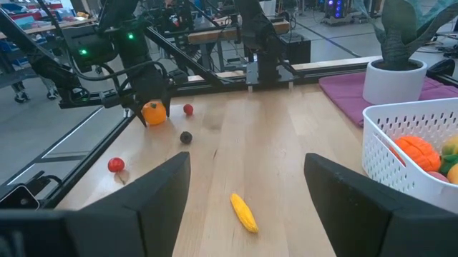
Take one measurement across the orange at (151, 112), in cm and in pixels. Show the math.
Physical size ≈ 5.1 cm
Edge pixels: (142, 114), (165, 111)
Size in pixels = √((165 - 142)² + (114 - 111)²) = 23 px
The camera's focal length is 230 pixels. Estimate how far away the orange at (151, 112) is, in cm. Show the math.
Depth = focal length · physical size / size in pixels = 230 · 5.1 / 23 = 51.0 cm
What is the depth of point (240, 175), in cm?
35.7
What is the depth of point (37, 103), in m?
3.62
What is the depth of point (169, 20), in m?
2.09
